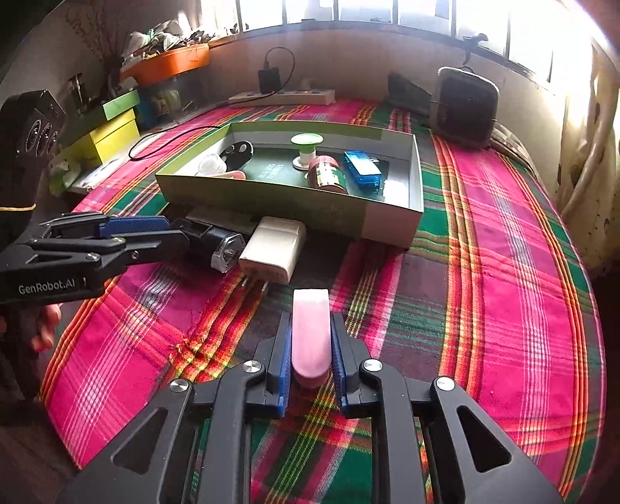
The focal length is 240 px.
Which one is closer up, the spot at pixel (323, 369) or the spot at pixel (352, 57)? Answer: spot at pixel (323, 369)
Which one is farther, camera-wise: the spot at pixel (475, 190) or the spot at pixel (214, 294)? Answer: spot at pixel (475, 190)
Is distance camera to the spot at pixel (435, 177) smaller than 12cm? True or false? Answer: False
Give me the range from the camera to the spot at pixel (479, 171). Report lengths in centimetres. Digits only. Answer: 24.9
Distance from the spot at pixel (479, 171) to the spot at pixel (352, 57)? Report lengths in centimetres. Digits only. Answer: 41.6
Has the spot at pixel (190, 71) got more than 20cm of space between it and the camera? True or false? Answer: True
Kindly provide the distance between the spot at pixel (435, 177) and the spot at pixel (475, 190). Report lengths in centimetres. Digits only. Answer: 5.3
